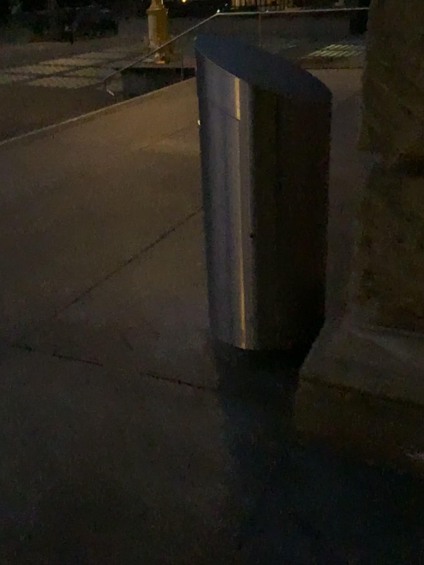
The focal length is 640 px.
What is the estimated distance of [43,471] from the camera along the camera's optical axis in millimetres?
2105

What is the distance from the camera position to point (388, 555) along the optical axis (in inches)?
69.6

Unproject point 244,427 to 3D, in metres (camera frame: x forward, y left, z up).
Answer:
(2.28, -0.11, -0.51)

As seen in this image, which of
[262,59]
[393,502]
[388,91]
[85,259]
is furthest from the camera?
[85,259]

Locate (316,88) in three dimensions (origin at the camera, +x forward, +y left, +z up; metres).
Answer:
(2.30, -0.38, 0.70)

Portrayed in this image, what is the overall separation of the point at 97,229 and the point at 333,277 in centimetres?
209

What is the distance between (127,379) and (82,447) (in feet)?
1.40

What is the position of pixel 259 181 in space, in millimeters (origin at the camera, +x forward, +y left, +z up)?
(2281, -170, 362)

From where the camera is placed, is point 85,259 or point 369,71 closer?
point 369,71

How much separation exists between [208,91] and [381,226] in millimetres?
810

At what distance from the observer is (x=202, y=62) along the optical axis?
7.48 ft

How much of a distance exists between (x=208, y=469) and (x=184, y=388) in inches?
18.1

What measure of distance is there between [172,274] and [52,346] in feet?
2.83

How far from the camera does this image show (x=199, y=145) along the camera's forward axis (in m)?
2.36

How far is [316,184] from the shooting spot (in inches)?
93.4

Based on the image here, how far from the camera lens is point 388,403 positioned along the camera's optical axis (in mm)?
2038

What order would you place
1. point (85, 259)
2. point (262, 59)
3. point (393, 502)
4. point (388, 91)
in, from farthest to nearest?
point (85, 259)
point (262, 59)
point (393, 502)
point (388, 91)

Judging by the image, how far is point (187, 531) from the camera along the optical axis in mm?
1864

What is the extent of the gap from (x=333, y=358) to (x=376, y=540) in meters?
0.56

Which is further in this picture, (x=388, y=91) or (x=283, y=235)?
(x=283, y=235)

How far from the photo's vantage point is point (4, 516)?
1.94 metres

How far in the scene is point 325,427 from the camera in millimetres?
2156

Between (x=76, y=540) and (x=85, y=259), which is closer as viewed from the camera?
(x=76, y=540)
